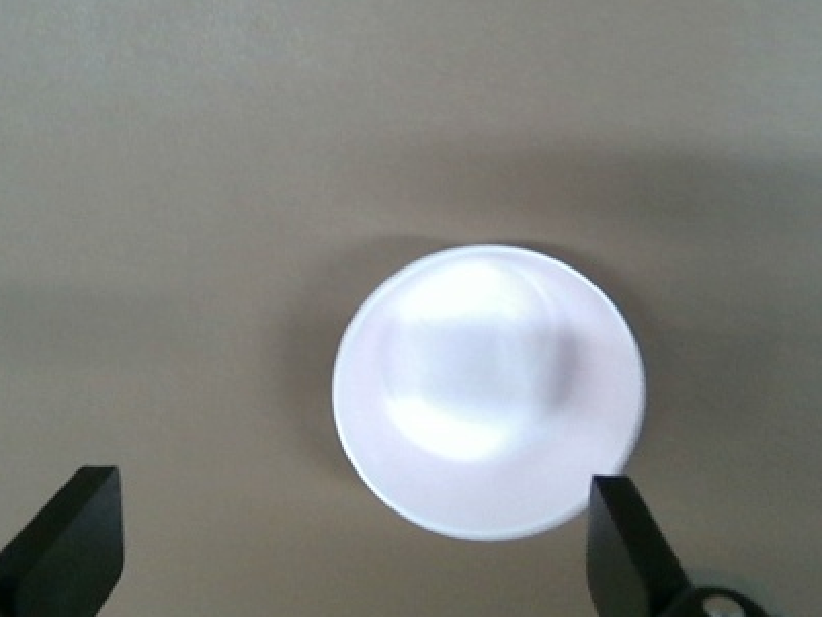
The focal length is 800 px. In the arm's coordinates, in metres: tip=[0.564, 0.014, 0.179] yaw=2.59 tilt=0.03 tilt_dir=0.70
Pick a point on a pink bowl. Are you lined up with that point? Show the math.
Pink bowl: pixel (486, 388)
Going straight down, the gripper lands at: (386, 319)
Error right in the image ~ 0.043 m
Error up in the image ~ -0.034 m
Image right, in the arm's axes = (cos(yaw), sin(yaw)) = (cos(2.59), sin(2.59)) = (-0.852, 0.524)
Image up, in the arm's axes = (-sin(yaw), cos(yaw)) = (-0.524, -0.852)
Move = error right * image right + error up * image up = 0.043 * (-0.852, 0.524) + (-0.034) * (-0.524, -0.852) = (-0.019, 0.052) m
New position = tip + move = (0.564, 0.014) + (-0.019, 0.052) = (0.545, 0.066) m
Distance to move = sqrt((-0.019)**2 + 0.052**2) = 0.055 m
Lined up (within 0.02 m)? 0.055 >= 0.02, so no
